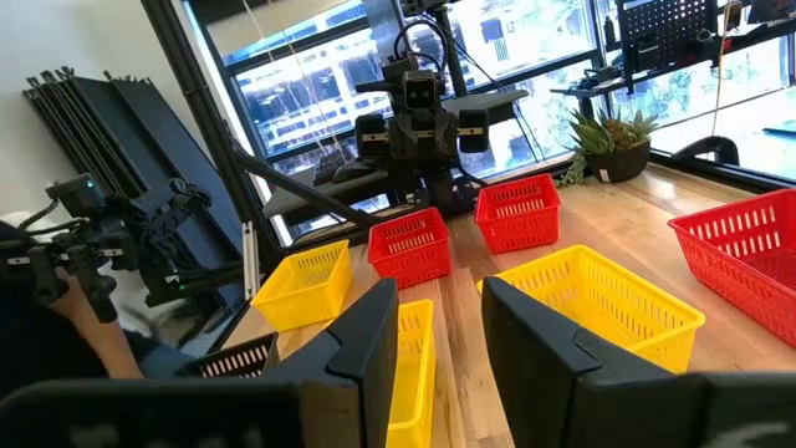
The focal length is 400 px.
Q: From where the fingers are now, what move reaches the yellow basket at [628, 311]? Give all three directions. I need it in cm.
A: right 17.2 cm, down 12.6 cm and forward 18.8 cm
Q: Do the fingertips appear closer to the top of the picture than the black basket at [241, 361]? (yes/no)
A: yes
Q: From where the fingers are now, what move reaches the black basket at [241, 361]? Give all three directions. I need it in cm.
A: left 18.4 cm, down 22.9 cm and forward 25.1 cm
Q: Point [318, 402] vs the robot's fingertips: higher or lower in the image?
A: lower
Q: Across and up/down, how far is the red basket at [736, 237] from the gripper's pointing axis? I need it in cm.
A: right 30.2 cm and down 8.7 cm
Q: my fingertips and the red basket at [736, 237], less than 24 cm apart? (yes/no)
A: no
